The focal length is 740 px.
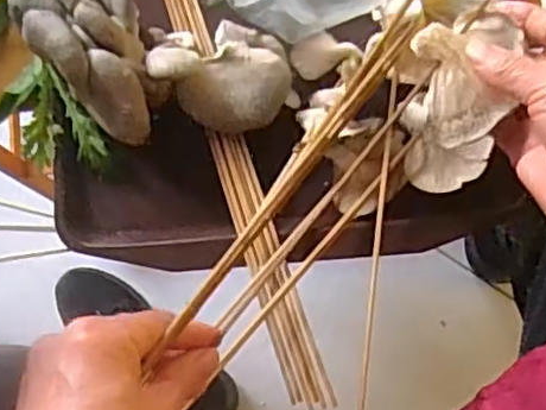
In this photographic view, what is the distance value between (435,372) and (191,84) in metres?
0.561

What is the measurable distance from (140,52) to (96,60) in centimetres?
3.9

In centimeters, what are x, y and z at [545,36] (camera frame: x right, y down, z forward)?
(15.3, -9.5, 42.8)

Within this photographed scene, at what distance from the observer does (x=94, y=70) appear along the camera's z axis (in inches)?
18.31

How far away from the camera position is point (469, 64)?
41.2 centimetres

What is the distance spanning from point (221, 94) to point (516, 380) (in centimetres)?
25.8

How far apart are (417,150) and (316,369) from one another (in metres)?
0.154

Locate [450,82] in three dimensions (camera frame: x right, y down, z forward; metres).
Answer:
(0.097, -0.068, 0.417)

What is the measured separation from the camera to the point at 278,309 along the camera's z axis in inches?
18.40

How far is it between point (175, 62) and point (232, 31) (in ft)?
0.193

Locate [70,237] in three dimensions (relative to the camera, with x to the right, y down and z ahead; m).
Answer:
(-0.138, 0.022, 0.498)

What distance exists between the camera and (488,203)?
47.8cm

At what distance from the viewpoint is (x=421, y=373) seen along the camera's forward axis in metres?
0.913

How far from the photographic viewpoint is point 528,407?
0.443 meters

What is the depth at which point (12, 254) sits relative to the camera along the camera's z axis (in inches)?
38.24

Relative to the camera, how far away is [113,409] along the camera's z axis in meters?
0.293

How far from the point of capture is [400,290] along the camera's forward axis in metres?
0.929

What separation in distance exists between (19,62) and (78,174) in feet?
0.359
